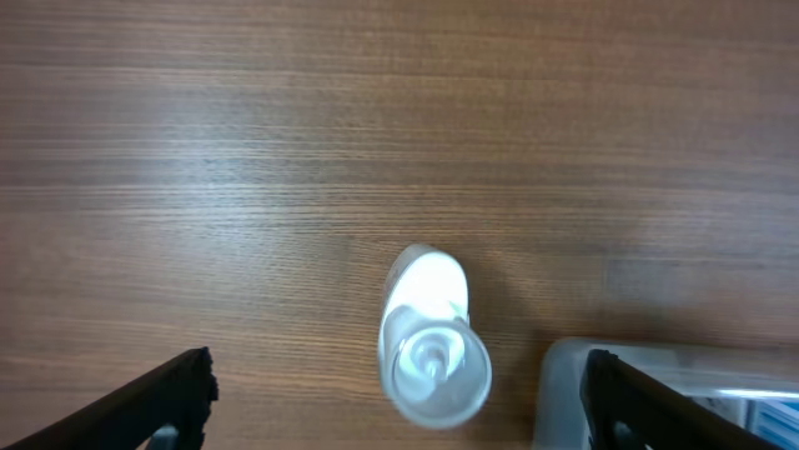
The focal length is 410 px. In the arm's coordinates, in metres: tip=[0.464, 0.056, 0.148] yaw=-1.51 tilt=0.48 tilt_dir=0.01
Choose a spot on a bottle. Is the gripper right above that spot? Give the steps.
Bottle: pixel (431, 349)
Where the gripper would land: (395, 343)
Offset right in the image ≈ 0.011 m
Offset up in the image ≈ -0.002 m
Image right, in the arm's axes = (cos(yaw), sin(yaw)) = (cos(-1.51), sin(-1.51)) = (0.061, -0.998)
Image up, in the arm's axes = (-sin(yaw), cos(yaw)) = (0.998, 0.061)
Move = offset right × image right + offset up × image up = 0.011 × (0.061, -0.998) + (-0.002) × (0.998, 0.061) = (-0.001, -0.011) m
New position = tip + move = (0.464, 0.056) + (-0.001, -0.011) = (0.463, 0.045) m
Distance to move = √((-0.001)² + (-0.011)²) = 0.011 m
Lined up (within 0.02 m)? 0.011 < 0.02, so yes
